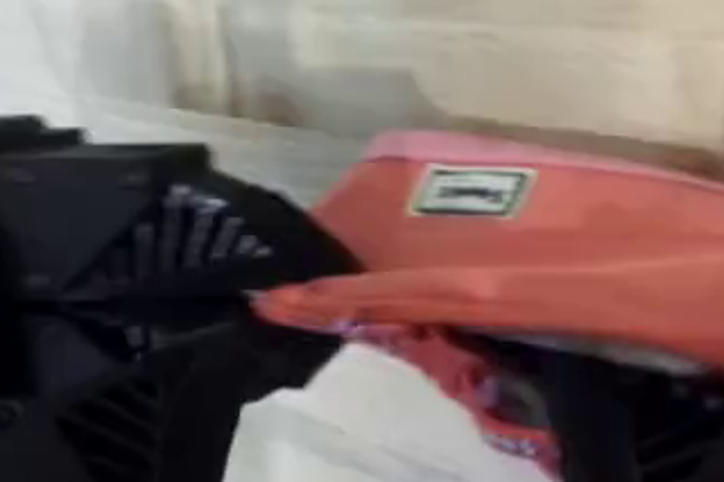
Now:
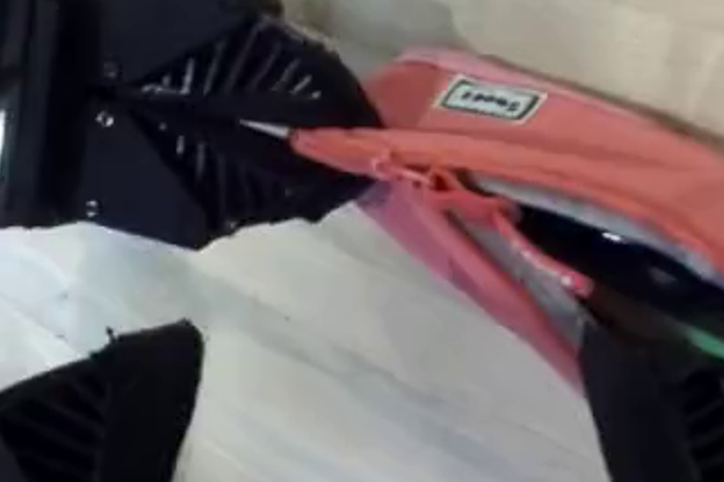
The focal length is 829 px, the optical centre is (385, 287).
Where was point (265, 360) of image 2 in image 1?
[326, 473]
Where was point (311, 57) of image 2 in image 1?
[250, 209]
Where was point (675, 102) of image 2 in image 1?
[698, 131]
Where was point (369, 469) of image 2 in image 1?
out of view
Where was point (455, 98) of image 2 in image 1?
[431, 197]
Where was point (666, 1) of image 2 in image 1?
[654, 14]
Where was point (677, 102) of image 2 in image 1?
[701, 131]
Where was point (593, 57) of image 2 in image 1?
[585, 97]
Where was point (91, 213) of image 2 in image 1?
hidden
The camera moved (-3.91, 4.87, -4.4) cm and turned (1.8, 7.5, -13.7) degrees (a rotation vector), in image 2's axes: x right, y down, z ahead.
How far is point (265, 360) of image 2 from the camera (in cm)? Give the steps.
In image 1: (326, 473)
Lens distortion: small
With the camera's turn undone = (326, 473) rotated by (-1.8, -7.5, 13.7) degrees = (168, 472)
Shift in y = 472 − 360 = 112 px
Pixels from centre = 472 − 287 = 185 px
Depth = (focal length × move down − pixels from centre × move ahead) / shift = (829 × 4.87 − 185 × (-4.4)) / 112 = (4037.23 − (-814)) / 112 = 4851.23 / 112 = 43.3 cm
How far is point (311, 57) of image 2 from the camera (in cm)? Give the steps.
In image 1: (250, 209)
Lens distortion: small
With the camera's turn undone = (250, 209) rotated by (-1.8, -7.5, 13.7) degrees = (157, 189)
Shift in x = 157 − 311 = -154 px
Pixels from centre = 157 − 385 = -228 px
Depth = (focal length × move right − pixels from centre × move ahead) / shift = (829 × (-3.91) − (-228) × (-4.4)) / (-154) = (-3241.39 − 1003.2) / (-154) = -4244.59 / (-154) = 27.6 cm
